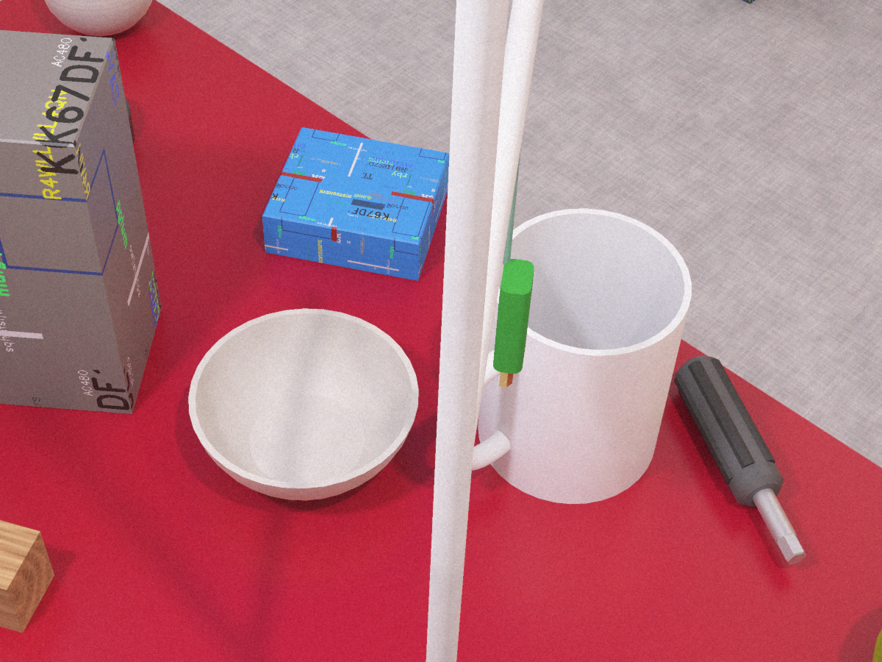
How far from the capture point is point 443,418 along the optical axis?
321 mm

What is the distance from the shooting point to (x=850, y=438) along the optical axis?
145.5 cm

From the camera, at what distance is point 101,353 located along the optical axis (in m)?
0.632

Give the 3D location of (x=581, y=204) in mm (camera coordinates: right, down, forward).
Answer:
(163, -147, 1668)

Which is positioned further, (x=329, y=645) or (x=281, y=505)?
(x=281, y=505)

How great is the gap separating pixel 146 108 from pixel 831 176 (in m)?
1.109

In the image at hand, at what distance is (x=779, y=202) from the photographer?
1681 mm

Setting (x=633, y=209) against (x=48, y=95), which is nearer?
(x=48, y=95)

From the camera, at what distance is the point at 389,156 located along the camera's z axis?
29.36 inches

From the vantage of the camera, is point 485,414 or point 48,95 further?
point 485,414

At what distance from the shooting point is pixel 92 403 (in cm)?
66.0

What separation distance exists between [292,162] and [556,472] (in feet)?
0.750

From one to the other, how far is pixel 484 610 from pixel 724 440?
0.133 m

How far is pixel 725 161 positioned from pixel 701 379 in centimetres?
111.4

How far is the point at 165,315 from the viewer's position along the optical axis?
70.5 centimetres

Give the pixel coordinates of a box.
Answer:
(356, 203)

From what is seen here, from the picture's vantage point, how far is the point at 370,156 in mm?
745

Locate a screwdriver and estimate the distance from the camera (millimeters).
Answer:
(736,446), 633 millimeters

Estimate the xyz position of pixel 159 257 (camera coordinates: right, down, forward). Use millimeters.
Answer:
(-144, -37, 731)
